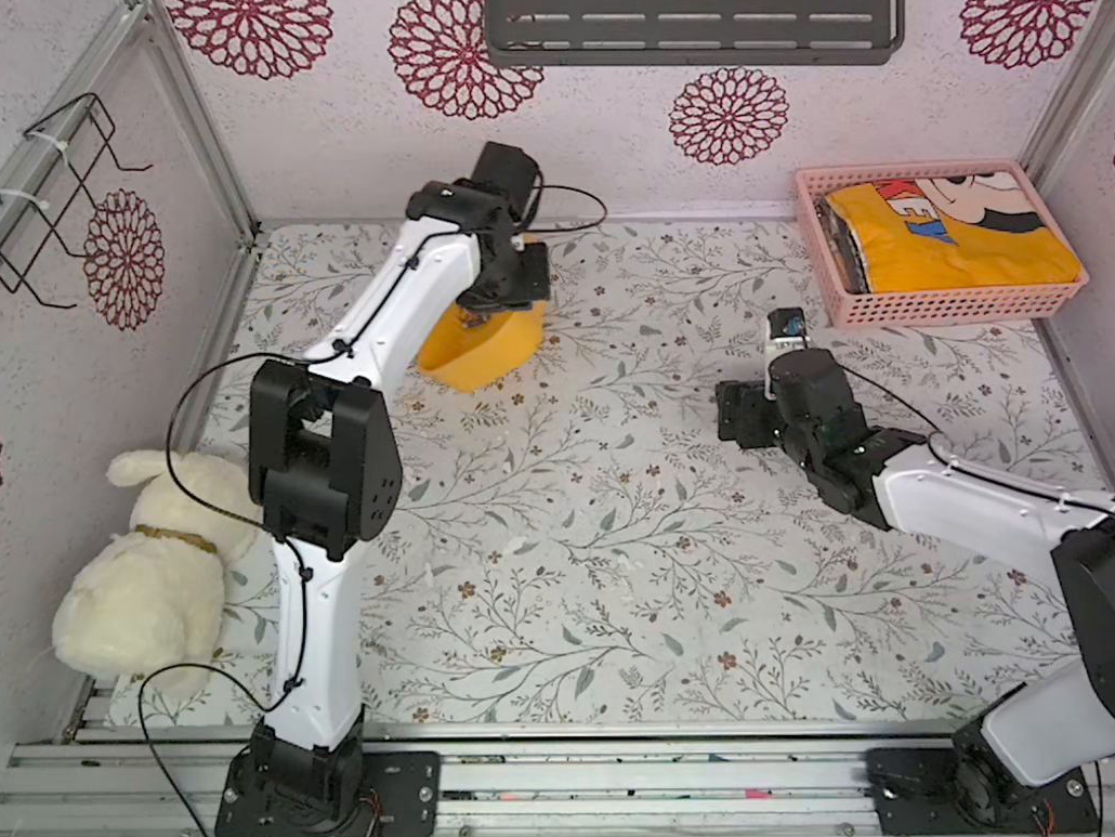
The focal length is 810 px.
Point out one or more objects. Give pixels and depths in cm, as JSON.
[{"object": "yellow cartoon folded shirt", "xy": [941, 233], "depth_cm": 112.0}, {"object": "pink plastic basket", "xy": [847, 308], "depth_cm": 107.0}]
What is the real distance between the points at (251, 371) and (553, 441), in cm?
42.0
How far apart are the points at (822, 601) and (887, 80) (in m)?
0.693
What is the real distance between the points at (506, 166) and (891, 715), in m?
0.665
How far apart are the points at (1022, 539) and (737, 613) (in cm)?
40.3
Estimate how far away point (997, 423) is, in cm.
102.1
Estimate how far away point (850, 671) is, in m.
0.830
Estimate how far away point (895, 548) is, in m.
0.913
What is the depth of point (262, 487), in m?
0.578
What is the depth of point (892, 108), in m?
1.146
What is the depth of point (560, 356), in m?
1.088
